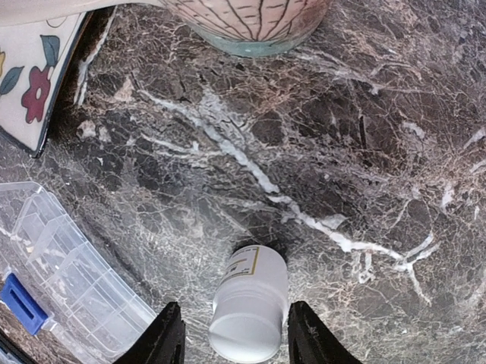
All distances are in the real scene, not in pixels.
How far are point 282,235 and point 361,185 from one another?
5.0 centimetres

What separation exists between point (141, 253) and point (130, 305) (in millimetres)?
45

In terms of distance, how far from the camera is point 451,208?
11.9 cm

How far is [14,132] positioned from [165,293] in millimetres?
154

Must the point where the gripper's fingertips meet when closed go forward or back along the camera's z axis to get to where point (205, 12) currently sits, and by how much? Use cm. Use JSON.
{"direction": "back", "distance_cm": 2.8}

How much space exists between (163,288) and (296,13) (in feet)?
0.539

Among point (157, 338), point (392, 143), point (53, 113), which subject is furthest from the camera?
point (53, 113)

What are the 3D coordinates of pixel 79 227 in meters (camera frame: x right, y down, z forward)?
(-0.109, 0.032, 0.157)

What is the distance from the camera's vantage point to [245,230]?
14.0cm

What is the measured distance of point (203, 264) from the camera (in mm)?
147

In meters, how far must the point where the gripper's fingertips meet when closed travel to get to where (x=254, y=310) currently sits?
0.012

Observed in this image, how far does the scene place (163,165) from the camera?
14.0 centimetres

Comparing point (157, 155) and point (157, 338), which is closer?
point (157, 338)

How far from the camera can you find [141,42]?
0.421ft

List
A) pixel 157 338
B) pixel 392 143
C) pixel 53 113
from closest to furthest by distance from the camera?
pixel 157 338 → pixel 392 143 → pixel 53 113

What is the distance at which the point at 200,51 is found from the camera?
0.125 m

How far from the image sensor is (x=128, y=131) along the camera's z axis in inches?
5.48

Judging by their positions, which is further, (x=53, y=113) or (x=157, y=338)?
(x=53, y=113)

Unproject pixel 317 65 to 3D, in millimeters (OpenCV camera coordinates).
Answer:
(41, -59, 118)

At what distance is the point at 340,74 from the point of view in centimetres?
11.7

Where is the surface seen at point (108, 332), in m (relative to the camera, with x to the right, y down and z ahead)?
(-0.105, 0.123, 0.173)

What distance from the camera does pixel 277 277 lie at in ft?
0.366

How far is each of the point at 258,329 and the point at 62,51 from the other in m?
0.177

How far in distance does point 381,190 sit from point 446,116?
0.198 ft

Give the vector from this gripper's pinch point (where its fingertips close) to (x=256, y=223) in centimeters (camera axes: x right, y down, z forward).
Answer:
(1.1, -3.0, 4.4)

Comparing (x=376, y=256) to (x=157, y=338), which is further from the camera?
(x=376, y=256)

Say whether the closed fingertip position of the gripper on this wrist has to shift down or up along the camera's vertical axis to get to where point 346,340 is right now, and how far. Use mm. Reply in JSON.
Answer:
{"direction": "down", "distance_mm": 56}
